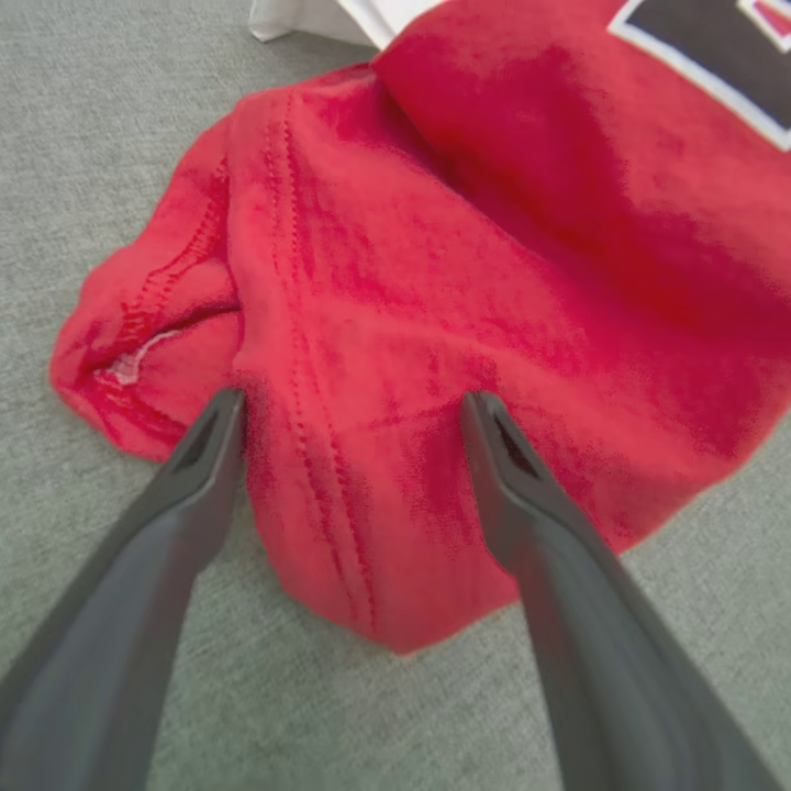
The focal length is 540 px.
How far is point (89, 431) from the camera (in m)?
0.108
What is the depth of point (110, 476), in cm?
10.6
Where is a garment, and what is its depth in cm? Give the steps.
Position in the image: (501, 215)
Endpoints: (313, 80), (751, 452)
Span in pixels = √((751 - 313)² + (452 - 80)²) = 575 px
True span ≈ 13.2 cm
Distance from the camera = focal length × true span / span in pixels = 540 × 13.2 / 575 = 12.4 cm
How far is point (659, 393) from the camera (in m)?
0.102
